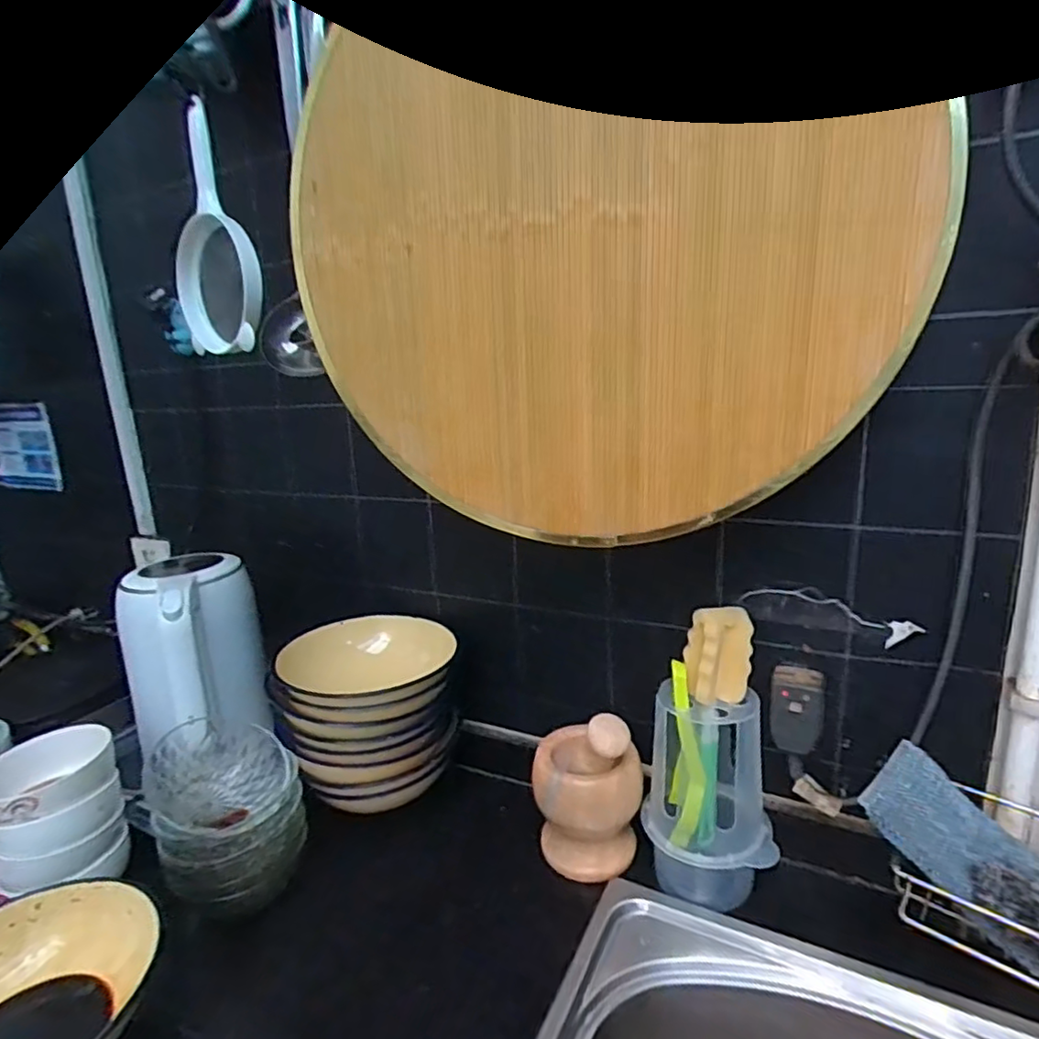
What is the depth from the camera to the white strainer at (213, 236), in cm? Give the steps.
Opposite edges: (202, 97), (202, 356)
Real size parallel to the image plane: about 24.4 cm
Size in the image = 356 - 97 = 259 px
Focal length: about 620 px
Depth = focal length * real size / size in the image = 620 * 24.4 / 259 = 58.4 cm
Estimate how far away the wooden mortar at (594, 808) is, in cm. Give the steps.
Opposite edges: (580, 724), (603, 883)
Real size parallel to the image plane: about 15.6 cm
Size in the image = sqrt((603 - 580)^2 + (883 - 724)^2) = 161 px
Depth = focal length * real size / size in the image = 620 * 15.6 / 161 = 60.1 cm
